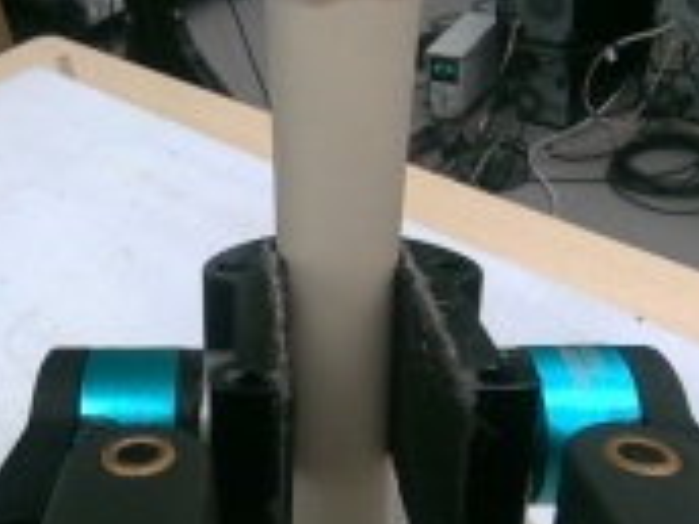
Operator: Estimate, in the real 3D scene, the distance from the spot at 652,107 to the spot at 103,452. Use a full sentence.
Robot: A string stretched from the spot at 652,107 to the spot at 103,452 would measure 188.3 centimeters.
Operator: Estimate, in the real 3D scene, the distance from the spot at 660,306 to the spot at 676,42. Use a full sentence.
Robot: A string stretched from the spot at 660,306 to the spot at 676,42 would measure 141.6 centimeters.
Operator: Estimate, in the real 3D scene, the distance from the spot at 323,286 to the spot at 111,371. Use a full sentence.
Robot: A string stretched from the spot at 323,286 to the spot at 111,371 would measure 2.7 centimeters.
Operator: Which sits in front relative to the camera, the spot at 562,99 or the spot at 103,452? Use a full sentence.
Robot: Of the two, the spot at 562,99 and the spot at 103,452, the one nearest the camera is the spot at 103,452.
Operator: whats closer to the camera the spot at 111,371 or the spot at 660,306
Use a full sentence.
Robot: The spot at 111,371 and the spot at 660,306 differ in depth, and the closer of them is the spot at 111,371.
